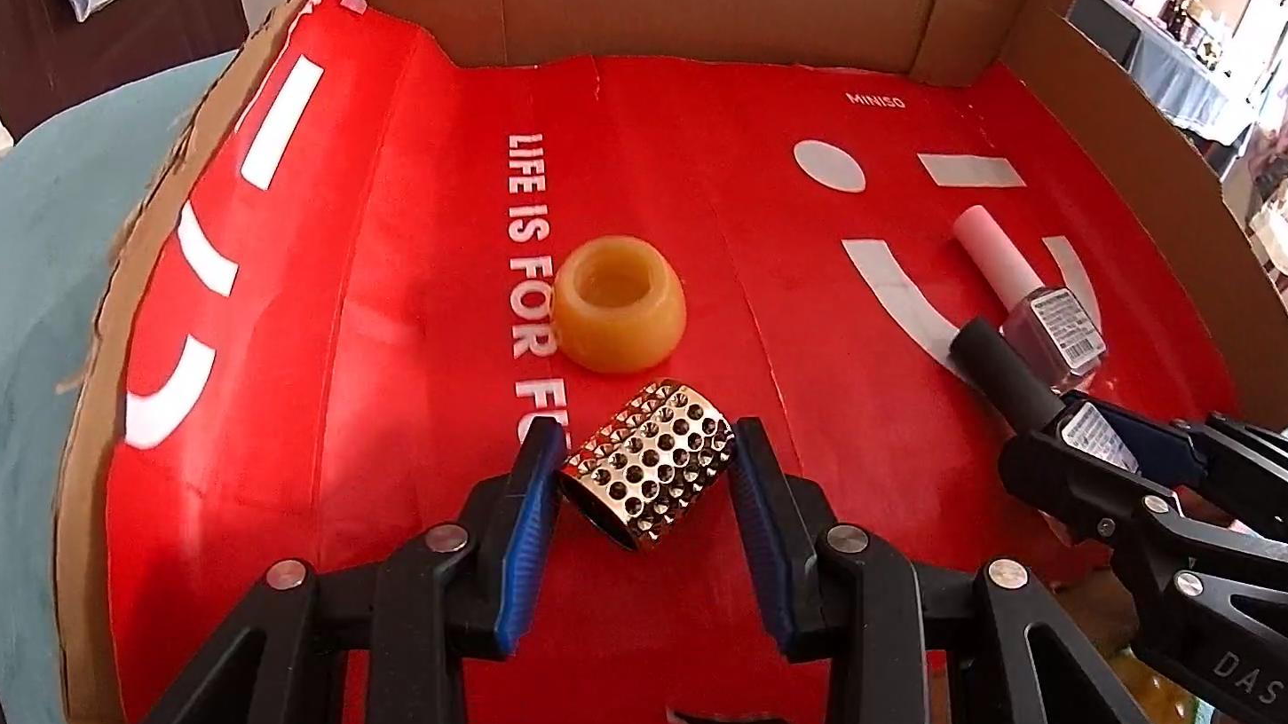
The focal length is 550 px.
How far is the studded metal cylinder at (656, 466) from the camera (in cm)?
10.9
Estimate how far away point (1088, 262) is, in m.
0.196
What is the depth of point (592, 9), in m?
0.216
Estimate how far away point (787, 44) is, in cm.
24.3
